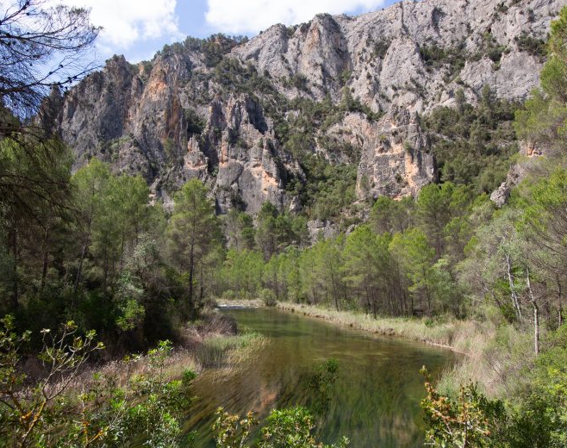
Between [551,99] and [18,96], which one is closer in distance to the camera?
[18,96]

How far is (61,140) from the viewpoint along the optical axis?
4168 millimetres

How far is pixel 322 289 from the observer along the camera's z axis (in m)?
48.0

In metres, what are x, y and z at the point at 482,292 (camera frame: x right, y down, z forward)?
(12.14, 4.18, 22.06)

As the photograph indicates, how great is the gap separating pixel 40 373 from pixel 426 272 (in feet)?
89.9

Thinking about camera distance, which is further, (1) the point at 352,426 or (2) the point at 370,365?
(2) the point at 370,365

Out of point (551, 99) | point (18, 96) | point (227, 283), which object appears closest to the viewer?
point (18, 96)

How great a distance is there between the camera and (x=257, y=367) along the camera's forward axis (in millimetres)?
16929

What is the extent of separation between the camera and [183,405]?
4.31 meters

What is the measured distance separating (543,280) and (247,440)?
11.4 metres

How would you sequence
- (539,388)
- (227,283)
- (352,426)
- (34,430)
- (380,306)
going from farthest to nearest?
(227,283) > (380,306) > (352,426) > (539,388) > (34,430)

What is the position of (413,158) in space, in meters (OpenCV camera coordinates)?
(28.30, -14.33, 79.51)

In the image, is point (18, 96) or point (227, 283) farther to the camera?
point (227, 283)

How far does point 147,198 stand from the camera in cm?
2434

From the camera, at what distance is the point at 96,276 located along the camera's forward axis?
20112 millimetres

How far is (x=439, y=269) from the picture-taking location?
2903cm

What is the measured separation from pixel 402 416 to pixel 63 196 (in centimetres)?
1151

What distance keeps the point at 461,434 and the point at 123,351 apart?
1540 cm

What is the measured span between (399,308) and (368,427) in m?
29.6

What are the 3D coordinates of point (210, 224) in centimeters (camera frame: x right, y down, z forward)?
(-577, 5, 2886)

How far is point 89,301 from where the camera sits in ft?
51.7

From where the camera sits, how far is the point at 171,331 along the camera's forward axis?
61.2 feet

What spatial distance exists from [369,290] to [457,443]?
36784 mm
